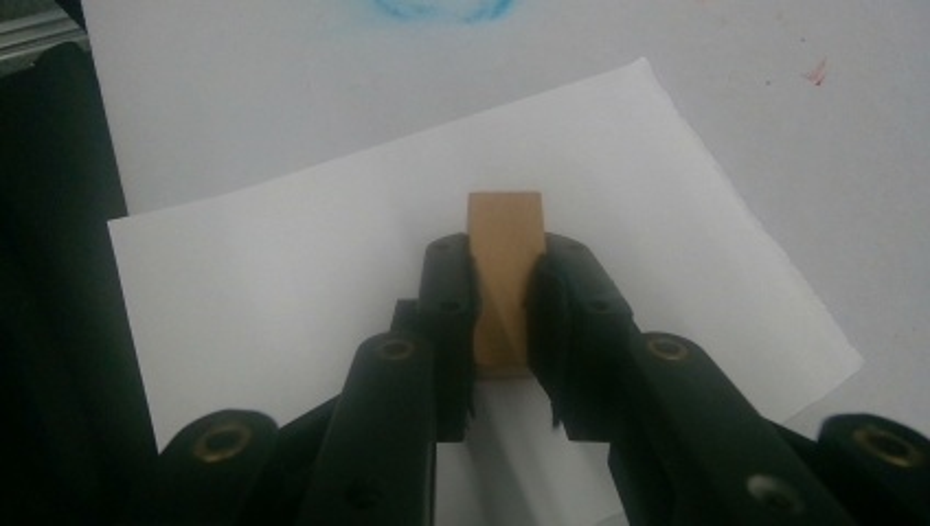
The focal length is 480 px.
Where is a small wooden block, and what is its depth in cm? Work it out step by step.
Pixel: (503, 248)
Edges: (506, 193), (506, 375)
Size in the image = 375 − 193 = 182 px
Actual size ≈ 3.5 cm
Depth = focal length × actual size / size in the image = 480 × 3.5 / 182 = 9.2 cm
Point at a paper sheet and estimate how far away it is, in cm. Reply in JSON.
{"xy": [275, 286], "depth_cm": 11.1}
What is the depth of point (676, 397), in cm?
6.1
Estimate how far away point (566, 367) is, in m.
0.076
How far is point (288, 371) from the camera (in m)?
0.104
